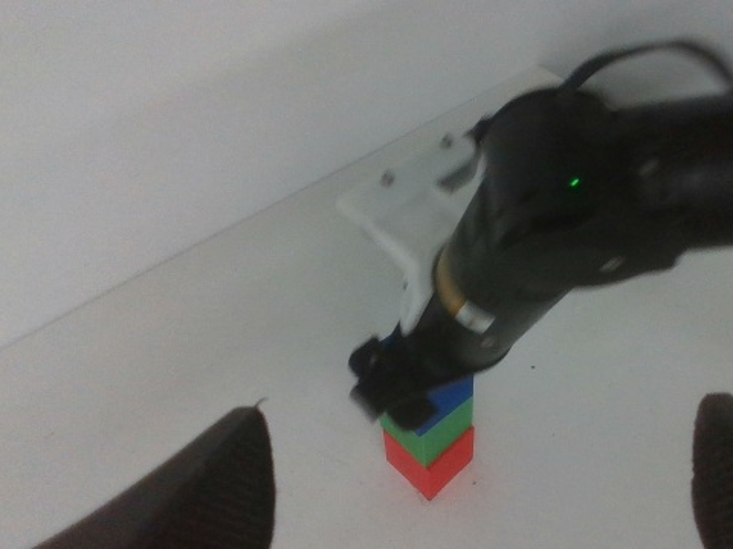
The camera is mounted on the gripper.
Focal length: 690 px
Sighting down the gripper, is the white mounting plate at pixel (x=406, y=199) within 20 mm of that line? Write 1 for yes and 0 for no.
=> 0
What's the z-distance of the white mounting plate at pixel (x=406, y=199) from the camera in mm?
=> Approximately 347 mm.
